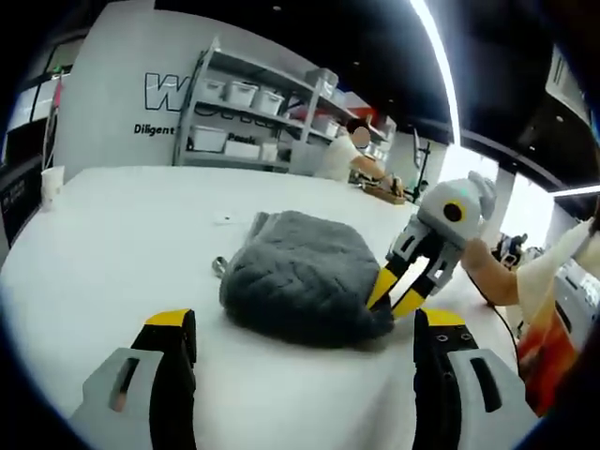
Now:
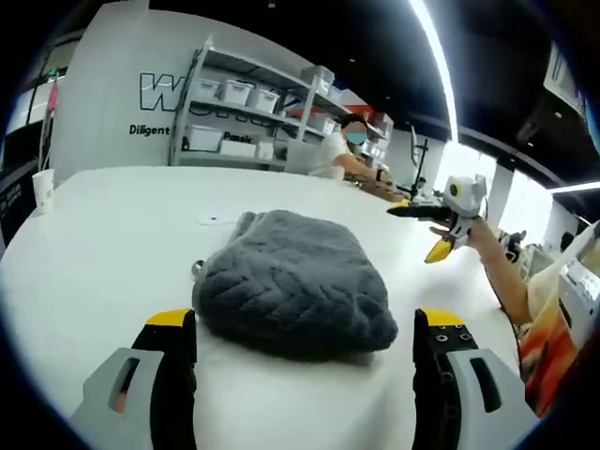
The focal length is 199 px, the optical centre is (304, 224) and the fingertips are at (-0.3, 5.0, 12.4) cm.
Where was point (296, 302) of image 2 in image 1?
[315, 293]
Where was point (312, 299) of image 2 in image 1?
[329, 291]
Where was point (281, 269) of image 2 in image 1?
[301, 263]
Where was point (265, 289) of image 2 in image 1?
[288, 281]
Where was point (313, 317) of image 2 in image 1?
[330, 306]
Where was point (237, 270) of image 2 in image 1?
[262, 264]
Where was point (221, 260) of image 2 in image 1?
[247, 254]
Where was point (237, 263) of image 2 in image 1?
[260, 258]
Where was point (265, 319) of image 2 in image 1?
[288, 308]
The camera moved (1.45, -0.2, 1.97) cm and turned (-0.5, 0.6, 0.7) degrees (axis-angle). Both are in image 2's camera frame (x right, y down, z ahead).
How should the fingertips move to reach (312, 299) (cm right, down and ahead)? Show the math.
Same point in image 1: (329, 291)
Lens distortion: small
Without the rotation = (329, 291) rotated by (0.5, -0.6, -0.7) degrees = (328, 289)
Parallax in x = 328 - 312 = 16 px
Pixels from centre = 328 - 304 = 24 px
Depth = (focal length * move right - pixels from centre * move ahead) / parallax = (199 * 1.45 - 24 * 1.97) / 16 = (288.55 - 47.28) / 16 = 241.27 / 16 = 15.1 cm
Right of the camera: about 0.7 cm
Down from the camera: about 6.0 cm
From the fingertips = (right, down, depth) - fingertips = (0.7, 6.0, 15.1) - (-0.3, 5.0, 12.4) = (1.0, 1.0, 2.7) cm
Between the fingers? no
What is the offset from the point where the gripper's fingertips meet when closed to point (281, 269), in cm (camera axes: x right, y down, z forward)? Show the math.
Same point in image 1: (301, 263)
Lens distortion: too large to triangulate
Estimated depth: about 16.3 cm
Right of the camera = (x - centre x) * depth / focal length = (281 - 304) * 16.3 / 199 = -1.9 cm
Down from the camera = (y - centre y) * depth / focal length = (269 - 224) * 16.3 / 199 = 3.7 cm
From the fingertips = (right, down, depth) - fingertips = (-1.9, 3.7, 16.3) - (-0.3, 5.0, 12.4) = (-1.6, -1.3, 3.9) cm
Between the fingers? no
